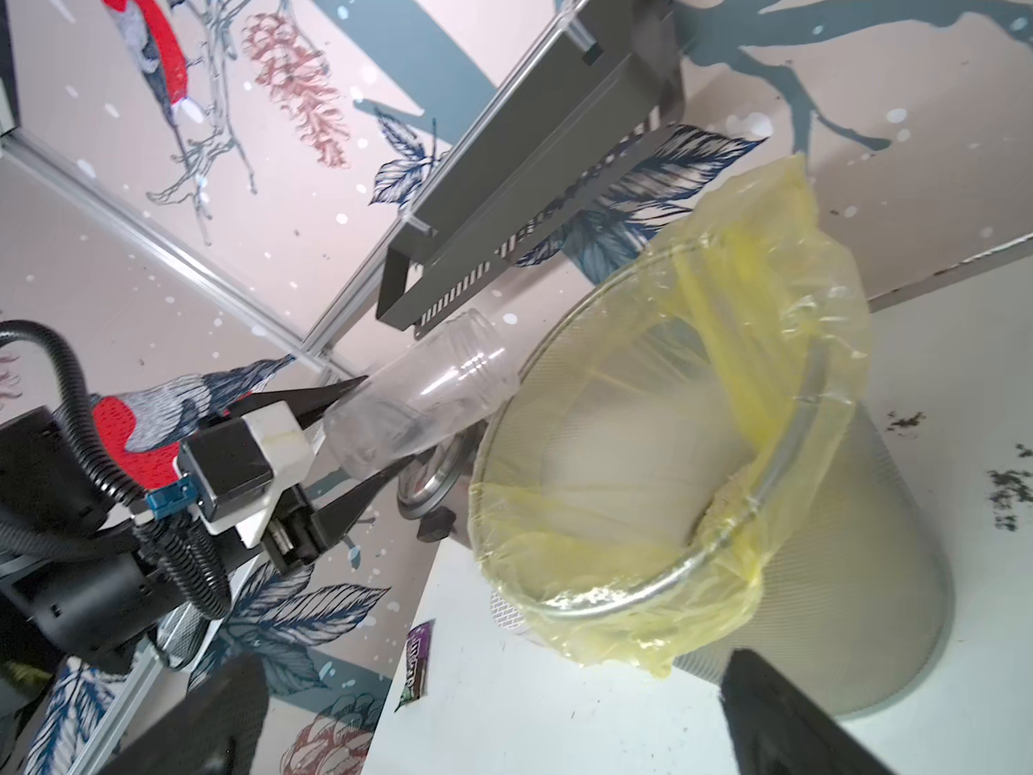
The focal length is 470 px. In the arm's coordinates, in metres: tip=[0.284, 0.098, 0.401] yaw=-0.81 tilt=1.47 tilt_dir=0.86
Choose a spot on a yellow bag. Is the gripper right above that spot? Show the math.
Yellow bag: pixel (660, 444)
Where the gripper would land: below the picture
Error right in the picture ≈ -0.025 m
Error up in the picture ≈ 0.316 m
Picture right, in the arm's axes = (cos(yaw), sin(yaw)) = (cos(-0.81), sin(-0.81)) = (0.689, -0.724)
Picture up, in the arm's axes = (-sin(yaw), cos(yaw)) = (0.724, 0.689)
Move = error right · picture right + error up · picture up = -0.025 · (0.689, -0.724) + 0.316 · (0.724, 0.689) = (0.212, 0.236) m
New position = tip + move = (0.284, 0.098) + (0.212, 0.236) = (0.496, 0.334) m
Length of the move = √(0.212² + 0.236²) = 0.317 m
Lined up (within 0.02 m)? 0.317 ≥ 0.02, so no
